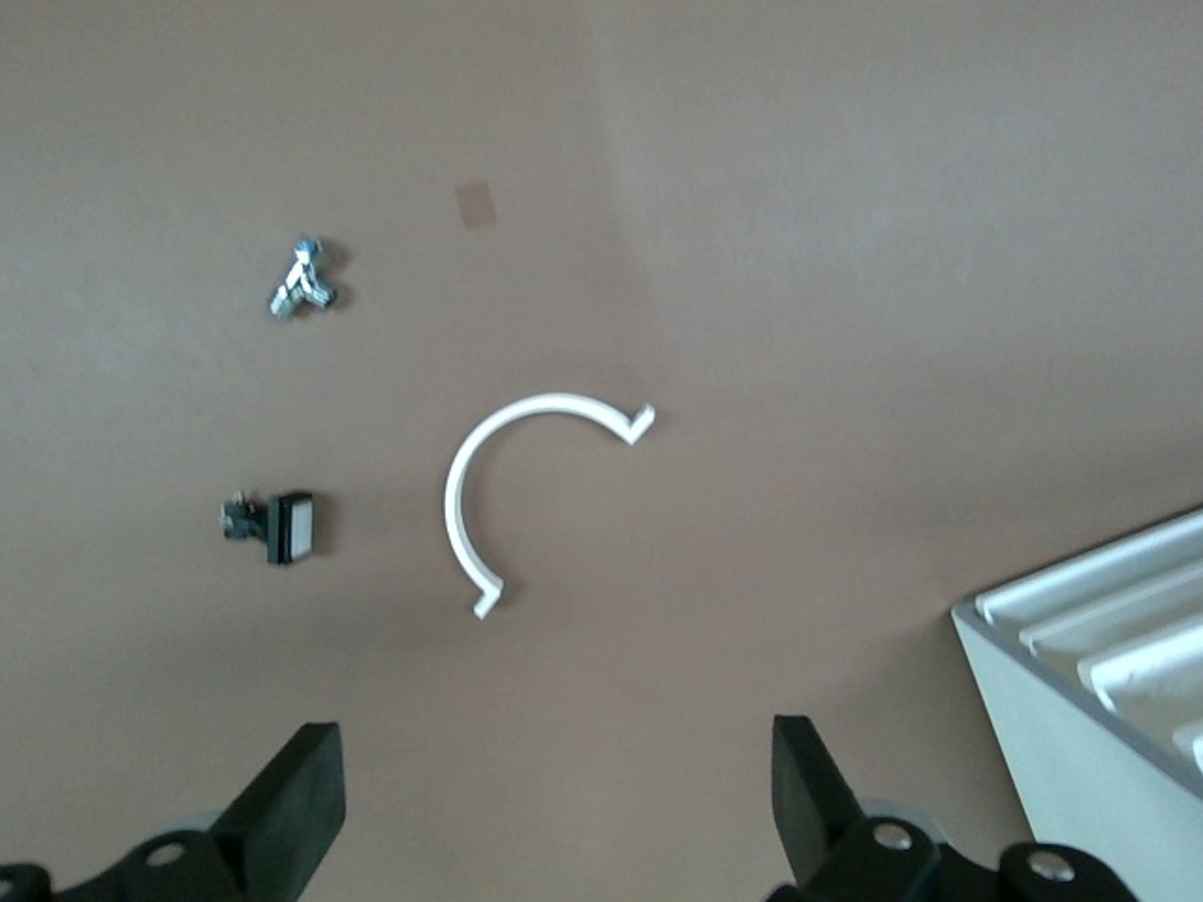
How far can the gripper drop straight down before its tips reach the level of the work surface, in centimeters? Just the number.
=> 38.5
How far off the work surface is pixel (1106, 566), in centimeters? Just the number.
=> 2.0
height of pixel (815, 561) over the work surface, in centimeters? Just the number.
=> 0.0
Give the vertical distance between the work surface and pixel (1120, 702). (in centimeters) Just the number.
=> 15.8
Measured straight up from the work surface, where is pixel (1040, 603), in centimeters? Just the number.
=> 2.2
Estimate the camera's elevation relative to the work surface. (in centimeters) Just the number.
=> 53.8
